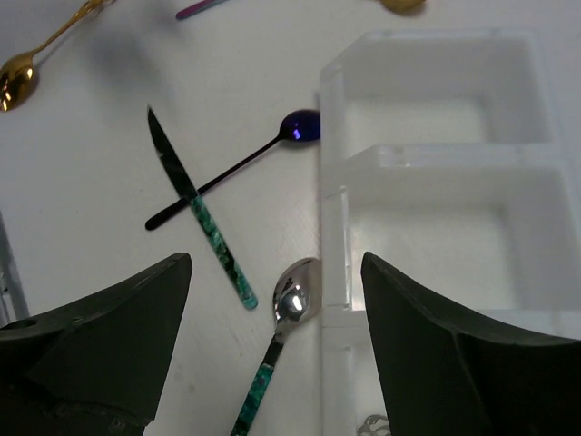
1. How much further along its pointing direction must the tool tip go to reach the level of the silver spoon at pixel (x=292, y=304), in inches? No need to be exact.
around 2 in
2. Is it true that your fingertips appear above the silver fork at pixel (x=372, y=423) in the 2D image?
yes
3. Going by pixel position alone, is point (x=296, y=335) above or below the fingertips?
below
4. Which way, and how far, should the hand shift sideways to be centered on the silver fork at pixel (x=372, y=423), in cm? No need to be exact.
right: 7 cm
